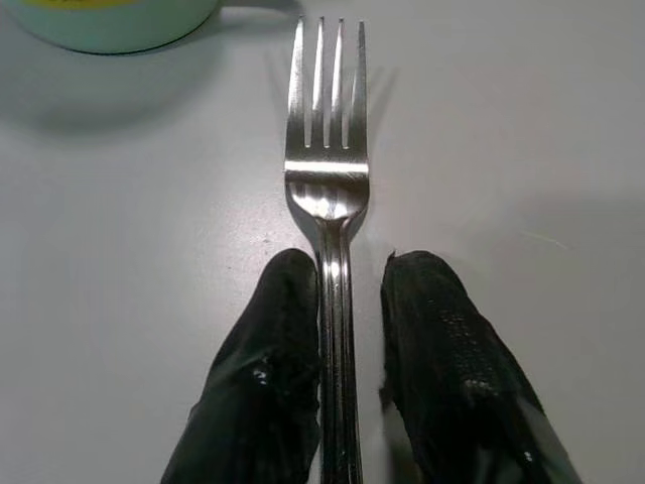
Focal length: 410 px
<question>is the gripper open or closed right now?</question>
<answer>it's slightly open, with a gap between its two fingers.</answer>
<question>The surface at [321, 252] — depth, in centimetres? Round it. Say it as you would aloud.</question>
<answer>Ten centimetres.</answer>
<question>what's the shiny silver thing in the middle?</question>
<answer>it's a metal fork.</answer>
<question>From this vantage point, how far off is the steel fork located at [329, 192], in centimetres? Round it. Say it as you would aloud.</question>
<answer>Eleven centimetres.</answer>
<question>How far into the scene is the surface at [172, 188], counting from the camera, in centimetres? Round it. Say it as you would aloud.</question>
<answer>Twelve centimetres.</answer>
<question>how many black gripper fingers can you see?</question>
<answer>two fingers</answer>
